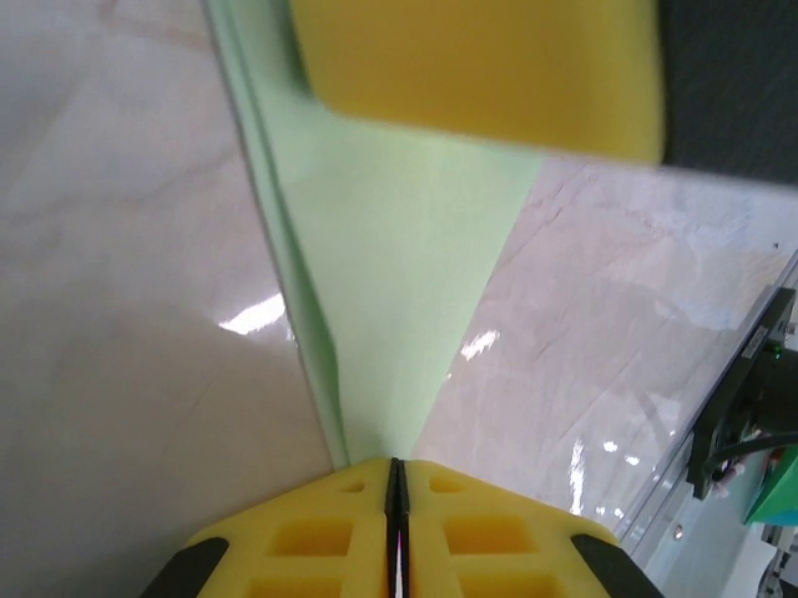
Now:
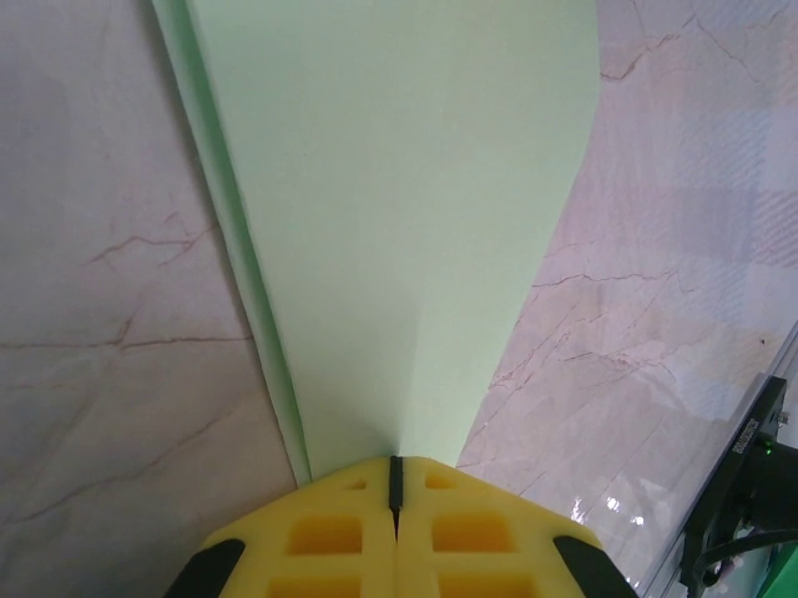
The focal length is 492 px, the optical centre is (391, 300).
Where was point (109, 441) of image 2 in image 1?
[100, 148]
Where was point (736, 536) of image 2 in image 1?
[743, 438]
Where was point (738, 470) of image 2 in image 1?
[747, 373]
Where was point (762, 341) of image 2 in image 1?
[775, 246]
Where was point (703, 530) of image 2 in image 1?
[712, 430]
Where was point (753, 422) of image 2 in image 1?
[762, 330]
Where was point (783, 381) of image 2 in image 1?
[792, 293]
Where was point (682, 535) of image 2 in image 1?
[691, 434]
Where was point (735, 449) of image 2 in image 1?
[744, 354]
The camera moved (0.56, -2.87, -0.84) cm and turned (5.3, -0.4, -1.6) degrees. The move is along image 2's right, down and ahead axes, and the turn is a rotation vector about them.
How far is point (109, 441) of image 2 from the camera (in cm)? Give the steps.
In image 1: (100, 148)
Lens distortion: small
With the camera's turn undone = (100, 148) rotated by (-5.3, 0.4, 1.6) degrees = (115, 189)
Shift in y = 189 - 441 = -252 px
Pixels from centre = 189 - 300 = -111 px
Depth = (focal length * move down - pixels from centre * move ahead) / shift = (492 * (-2.87) - (-111) * (-0.84)) / (-252) = (-1412.04 - 93.24) / (-252) = -1505.28 / (-252) = 6.0 cm
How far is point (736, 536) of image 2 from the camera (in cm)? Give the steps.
In image 1: (743, 438)
Lens distortion: small
With the camera's turn undone = (743, 438) rotated by (-5.3, 0.4, 1.6) degrees = (755, 500)
Shift in y = 500 - 536 = -36 px
Pixels from centre = 500 - 300 = 200 px
Depth = (focal length * move down - pixels from centre * move ahead) / shift = (492 * (-2.87) - 200 * (-0.84)) / (-36) = (-1412.04 - (-168)) / (-36) = -1244.04 / (-36) = 34.6 cm
